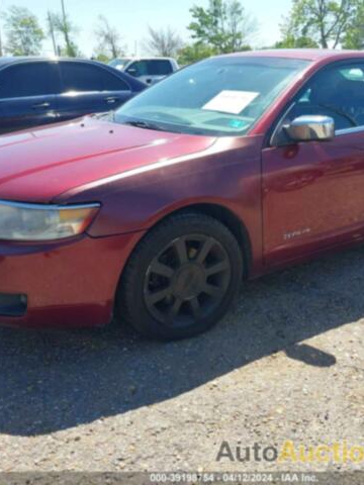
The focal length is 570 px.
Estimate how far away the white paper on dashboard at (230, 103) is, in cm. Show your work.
Edges: (202, 109), (259, 93)
Real size ≈ 37.6 cm
Size in the image = √((259 − 202)² + (109 − 93)²) = 59 px
Depth = focal length × real size ÷ size in the image = 570 × 37.6 ÷ 59 = 363.3 cm
